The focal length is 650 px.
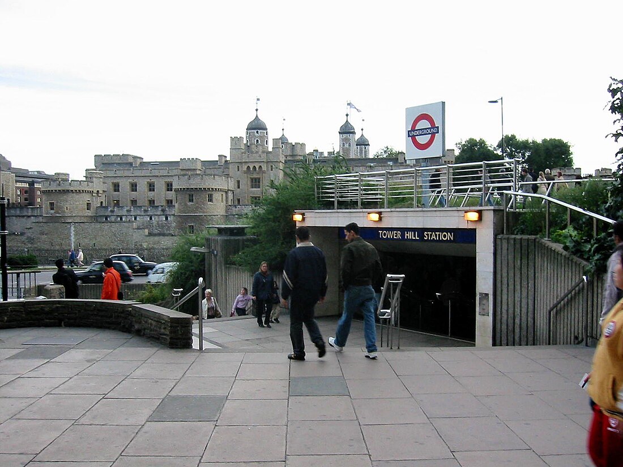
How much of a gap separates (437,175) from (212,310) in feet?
24.4

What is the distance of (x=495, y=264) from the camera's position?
1224 cm

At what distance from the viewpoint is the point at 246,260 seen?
67.1 ft

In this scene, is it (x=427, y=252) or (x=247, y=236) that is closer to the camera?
(x=427, y=252)

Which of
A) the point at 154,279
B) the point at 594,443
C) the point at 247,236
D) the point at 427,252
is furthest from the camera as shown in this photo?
the point at 154,279

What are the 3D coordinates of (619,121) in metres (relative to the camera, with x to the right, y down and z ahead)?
(4.73, -1.72, 9.93)

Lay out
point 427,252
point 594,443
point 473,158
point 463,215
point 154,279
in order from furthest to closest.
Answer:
point 473,158, point 154,279, point 427,252, point 463,215, point 594,443

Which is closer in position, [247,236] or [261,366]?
[261,366]

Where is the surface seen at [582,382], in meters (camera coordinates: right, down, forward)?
(1.82, 1.00, 4.33)

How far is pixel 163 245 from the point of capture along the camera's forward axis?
71.8 meters

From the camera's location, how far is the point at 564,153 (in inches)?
2719

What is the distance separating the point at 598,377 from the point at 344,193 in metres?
15.3

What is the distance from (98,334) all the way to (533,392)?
657 centimetres

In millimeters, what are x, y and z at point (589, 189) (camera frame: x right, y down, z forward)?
(4929, -784, 11461)

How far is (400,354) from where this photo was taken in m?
8.45

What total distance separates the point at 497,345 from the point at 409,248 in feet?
14.4

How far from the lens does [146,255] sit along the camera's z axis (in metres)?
62.8

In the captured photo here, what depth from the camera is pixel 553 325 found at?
10.7 m

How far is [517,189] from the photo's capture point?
13055 mm

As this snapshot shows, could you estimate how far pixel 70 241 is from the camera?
76688 millimetres

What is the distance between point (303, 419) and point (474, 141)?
73504mm

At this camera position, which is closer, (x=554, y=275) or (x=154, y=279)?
(x=554, y=275)

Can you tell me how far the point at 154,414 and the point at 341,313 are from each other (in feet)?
41.3
